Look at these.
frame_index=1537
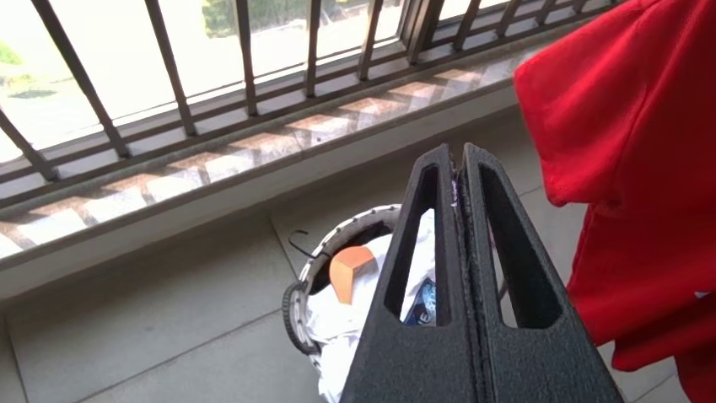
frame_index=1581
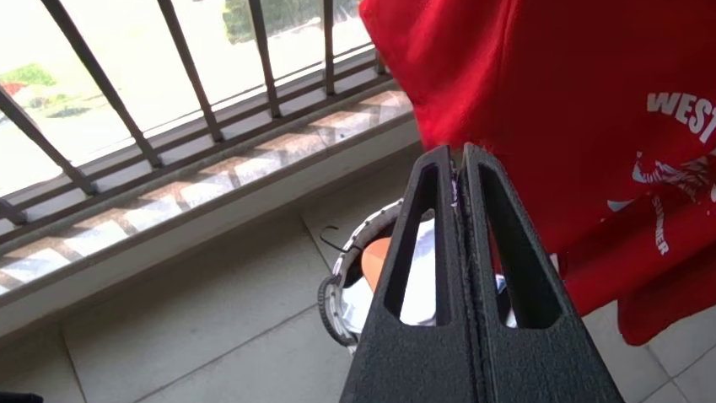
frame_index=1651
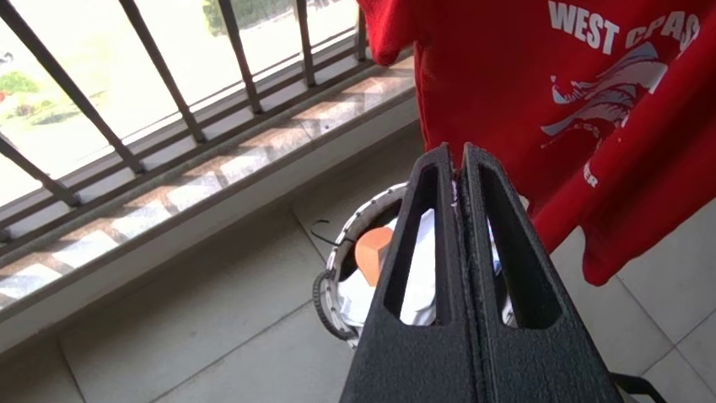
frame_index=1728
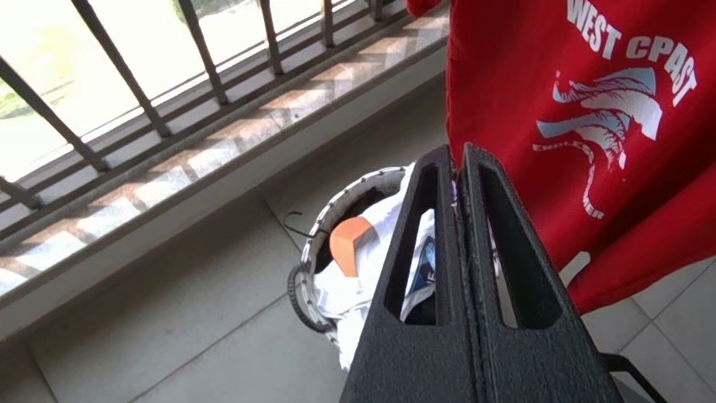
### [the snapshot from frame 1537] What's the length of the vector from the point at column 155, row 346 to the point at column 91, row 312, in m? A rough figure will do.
0.2

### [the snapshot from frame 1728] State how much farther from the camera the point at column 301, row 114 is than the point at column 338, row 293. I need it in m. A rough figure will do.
0.2

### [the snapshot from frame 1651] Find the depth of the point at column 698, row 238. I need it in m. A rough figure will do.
1.4

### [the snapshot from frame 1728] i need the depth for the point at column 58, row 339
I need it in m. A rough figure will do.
1.3

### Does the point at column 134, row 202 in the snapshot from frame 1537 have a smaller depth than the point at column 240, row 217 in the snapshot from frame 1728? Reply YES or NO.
YES

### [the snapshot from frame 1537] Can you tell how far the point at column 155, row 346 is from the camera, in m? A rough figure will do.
1.3

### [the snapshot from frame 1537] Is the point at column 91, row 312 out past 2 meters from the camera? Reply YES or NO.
NO

